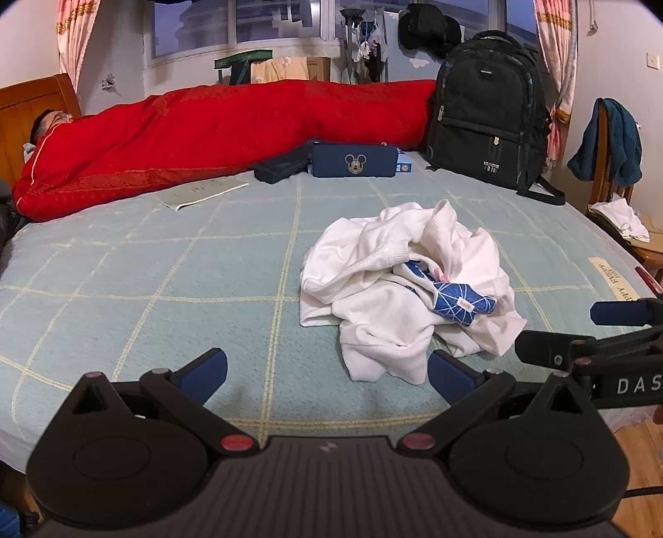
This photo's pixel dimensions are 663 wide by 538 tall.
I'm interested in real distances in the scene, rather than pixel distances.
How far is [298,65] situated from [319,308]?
6.120 ft

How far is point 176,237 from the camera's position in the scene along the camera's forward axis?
460 mm

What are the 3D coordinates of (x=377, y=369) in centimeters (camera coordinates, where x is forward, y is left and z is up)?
(25.2, -4.1, -7.6)

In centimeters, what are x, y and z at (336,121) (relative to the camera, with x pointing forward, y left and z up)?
(76.1, -2.3, 42.9)

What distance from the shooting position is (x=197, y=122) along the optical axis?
72.4cm

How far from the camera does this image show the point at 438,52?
1.483 metres

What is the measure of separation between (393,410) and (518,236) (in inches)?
15.94

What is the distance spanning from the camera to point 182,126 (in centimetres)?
71.0

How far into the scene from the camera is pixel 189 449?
0.055 m

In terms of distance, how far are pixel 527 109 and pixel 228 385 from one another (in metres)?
0.855

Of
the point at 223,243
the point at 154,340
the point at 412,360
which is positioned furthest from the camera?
the point at 223,243

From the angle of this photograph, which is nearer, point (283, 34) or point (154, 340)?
point (154, 340)

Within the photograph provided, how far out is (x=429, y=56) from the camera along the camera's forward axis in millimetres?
1522

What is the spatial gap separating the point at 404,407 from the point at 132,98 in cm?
272.2

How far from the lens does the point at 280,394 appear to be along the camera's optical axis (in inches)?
9.51

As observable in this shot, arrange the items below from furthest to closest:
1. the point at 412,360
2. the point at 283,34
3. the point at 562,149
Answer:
1. the point at 283,34
2. the point at 562,149
3. the point at 412,360

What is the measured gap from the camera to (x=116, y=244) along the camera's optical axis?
447mm

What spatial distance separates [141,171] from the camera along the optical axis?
623 millimetres

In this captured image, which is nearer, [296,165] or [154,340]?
[154,340]

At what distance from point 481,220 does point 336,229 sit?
32.8 cm

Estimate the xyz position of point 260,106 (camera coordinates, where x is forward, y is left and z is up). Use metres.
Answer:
(0.785, 0.197, 0.508)

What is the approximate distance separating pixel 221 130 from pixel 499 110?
731mm

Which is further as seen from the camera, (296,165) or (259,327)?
(296,165)
